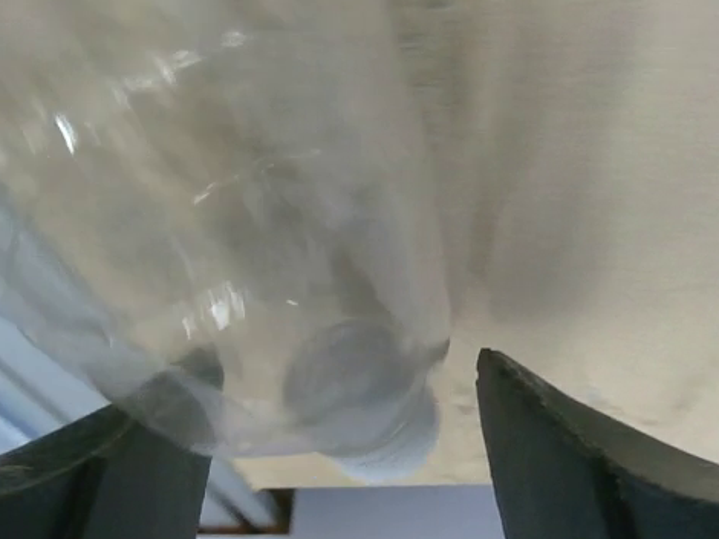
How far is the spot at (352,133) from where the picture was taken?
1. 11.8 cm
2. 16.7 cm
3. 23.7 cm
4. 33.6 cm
1. 11.8 cm
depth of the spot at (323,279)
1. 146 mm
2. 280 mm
1. 146 mm
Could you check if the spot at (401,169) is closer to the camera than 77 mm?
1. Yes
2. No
2. No
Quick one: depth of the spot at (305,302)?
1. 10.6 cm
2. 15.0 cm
2. 15.0 cm
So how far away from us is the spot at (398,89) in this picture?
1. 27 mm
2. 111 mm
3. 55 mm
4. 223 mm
2. 111 mm
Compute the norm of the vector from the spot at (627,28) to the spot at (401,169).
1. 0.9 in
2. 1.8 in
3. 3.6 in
2. 1.8 in
